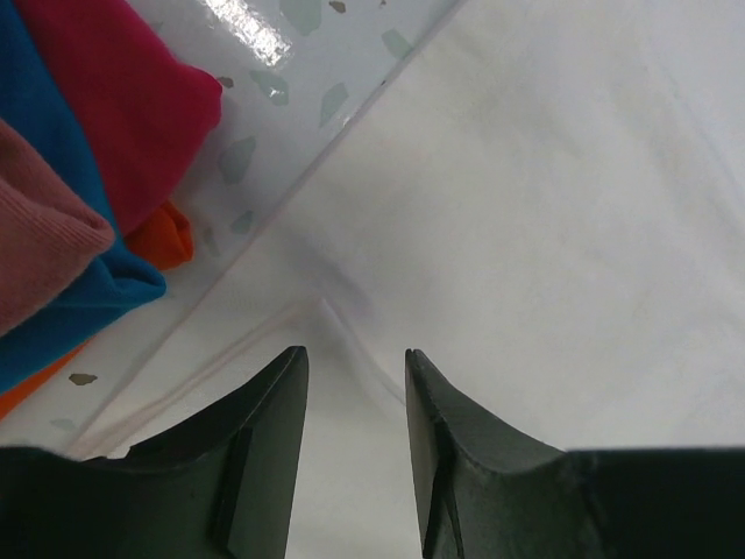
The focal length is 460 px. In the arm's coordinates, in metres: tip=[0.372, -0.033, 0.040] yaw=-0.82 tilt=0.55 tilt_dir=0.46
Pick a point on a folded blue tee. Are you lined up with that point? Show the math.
Folded blue tee: at (99, 291)
Spot straight below the gripper: (344, 323)
Error right in the image: about -0.057 m
Error up in the image: about 0.040 m
Image right, in the arm's axes = (cos(yaw), sin(yaw)) = (cos(-0.82), sin(-0.82)) = (0.682, -0.731)
Image up, in the arm's axes = (-sin(yaw), cos(yaw)) = (0.731, 0.682)
Move = error right * image right + error up * image up = -0.057 * (0.682, -0.731) + 0.040 * (0.731, 0.682) = (-0.010, 0.069) m
New position = tip + move = (0.372, -0.033) + (-0.010, 0.069) = (0.362, 0.036) m
Length of the move = sqrt((-0.010)^2 + 0.069^2) = 0.070 m
Lined up (within 0.02 m)? 0.070 >= 0.02, so no
